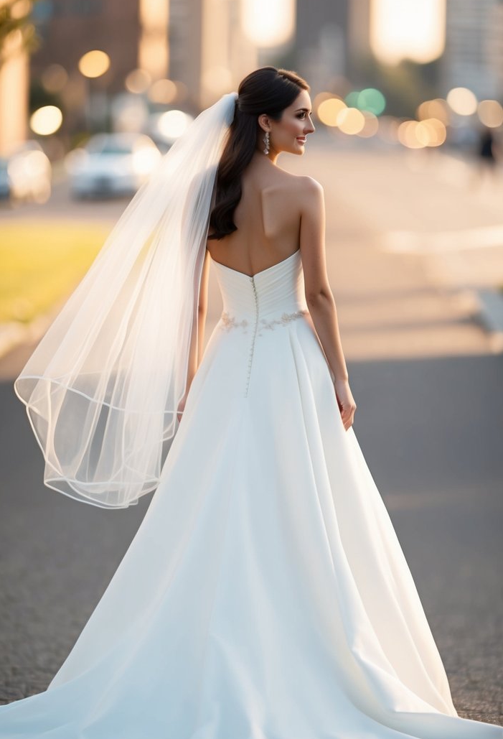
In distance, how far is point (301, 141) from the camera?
166 inches

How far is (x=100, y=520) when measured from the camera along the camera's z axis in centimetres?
725

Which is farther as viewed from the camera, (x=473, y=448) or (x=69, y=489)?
(x=473, y=448)

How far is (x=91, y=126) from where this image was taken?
78.6 m

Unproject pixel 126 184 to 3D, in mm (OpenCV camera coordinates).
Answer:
(-3550, -5263, 34994)

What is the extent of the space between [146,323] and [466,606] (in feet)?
7.43

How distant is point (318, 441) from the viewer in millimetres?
4176

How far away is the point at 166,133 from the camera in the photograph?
5537 cm

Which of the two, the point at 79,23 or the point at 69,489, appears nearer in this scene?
the point at 69,489

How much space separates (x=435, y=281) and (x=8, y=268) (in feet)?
21.4

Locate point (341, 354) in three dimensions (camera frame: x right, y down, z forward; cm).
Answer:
(32, -5, 438)

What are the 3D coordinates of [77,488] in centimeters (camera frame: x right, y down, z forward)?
(-65, 44, 455)

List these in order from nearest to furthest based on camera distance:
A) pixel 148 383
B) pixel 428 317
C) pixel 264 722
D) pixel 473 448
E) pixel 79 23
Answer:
pixel 264 722, pixel 148 383, pixel 473 448, pixel 428 317, pixel 79 23

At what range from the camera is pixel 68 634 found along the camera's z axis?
5312 mm

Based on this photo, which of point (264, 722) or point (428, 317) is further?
point (428, 317)

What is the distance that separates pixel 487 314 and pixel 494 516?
7823 mm

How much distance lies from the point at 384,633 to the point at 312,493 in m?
0.54

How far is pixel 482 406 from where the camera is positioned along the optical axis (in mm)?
10245

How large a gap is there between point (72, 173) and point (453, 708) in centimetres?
3263

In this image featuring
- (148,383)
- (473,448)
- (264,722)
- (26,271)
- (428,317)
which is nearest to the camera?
(264,722)

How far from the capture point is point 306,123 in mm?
4172

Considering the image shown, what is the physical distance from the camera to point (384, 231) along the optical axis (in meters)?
25.7

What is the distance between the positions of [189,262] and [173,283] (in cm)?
15
